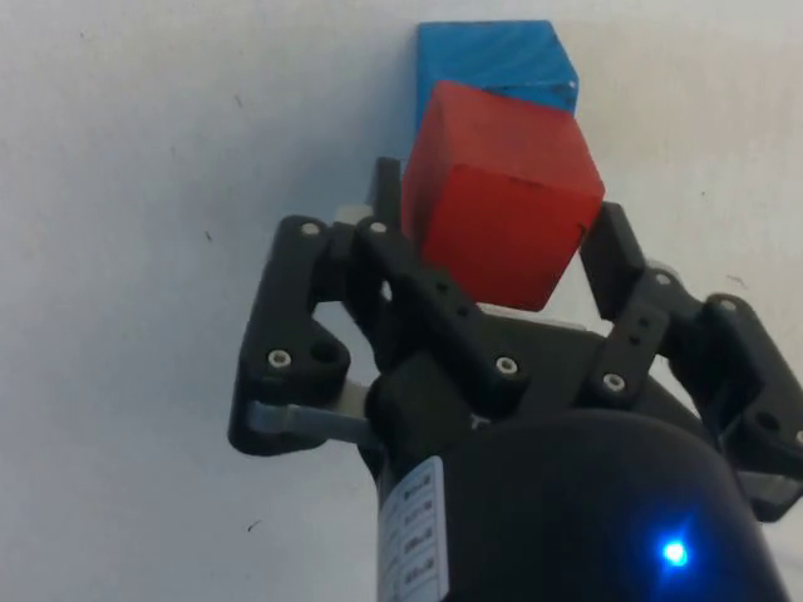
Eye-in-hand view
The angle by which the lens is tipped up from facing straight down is 42°.
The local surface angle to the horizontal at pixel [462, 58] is 90°.
